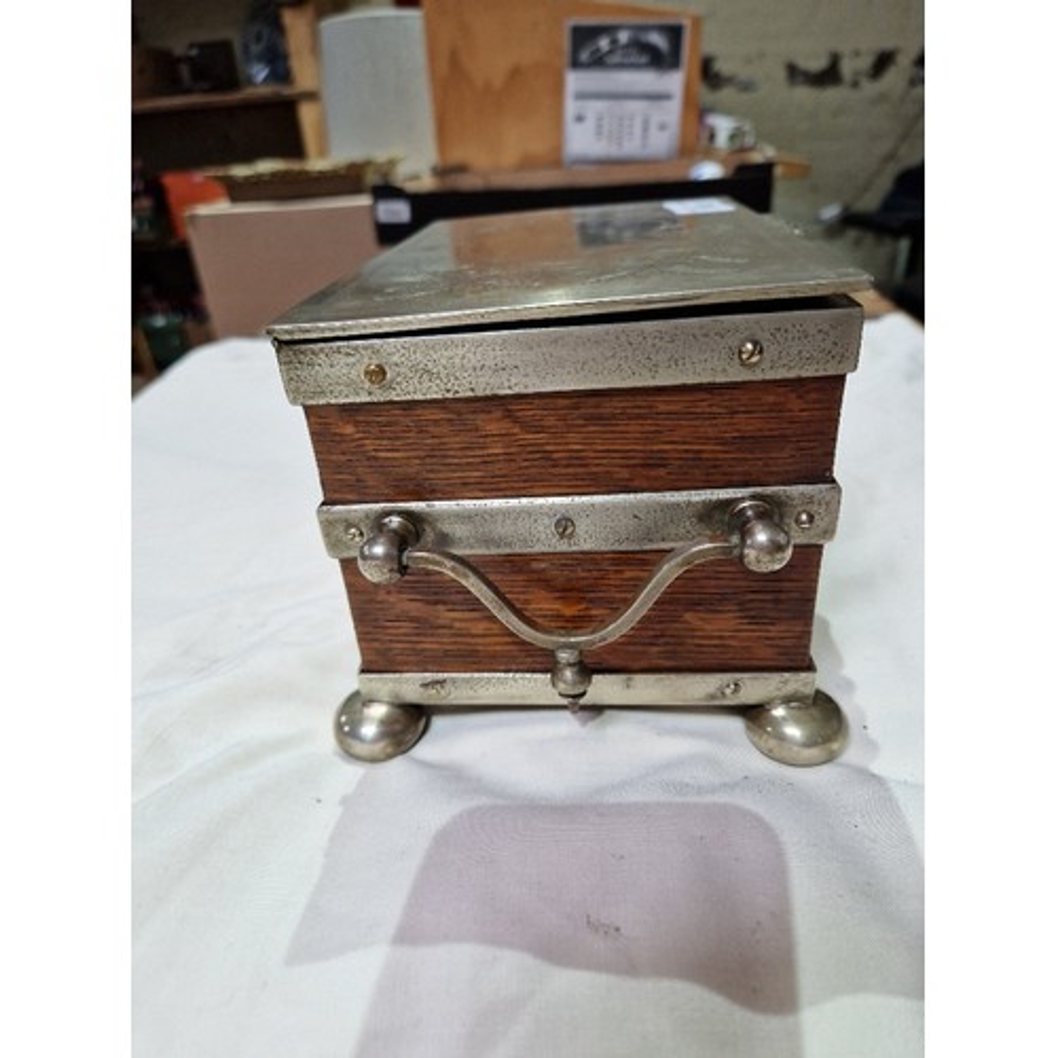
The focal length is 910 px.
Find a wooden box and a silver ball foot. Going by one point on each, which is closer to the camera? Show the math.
Wooden box: at (582, 466), depth ≈ 23.7 cm
Silver ball foot: at (798, 731), depth ≈ 26.5 cm
Comparison: 23.7 < 26.5
Answer: wooden box
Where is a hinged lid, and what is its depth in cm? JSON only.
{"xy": [574, 271], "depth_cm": 24.7}
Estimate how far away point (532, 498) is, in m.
0.242
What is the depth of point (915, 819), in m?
0.250
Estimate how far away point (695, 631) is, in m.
0.262
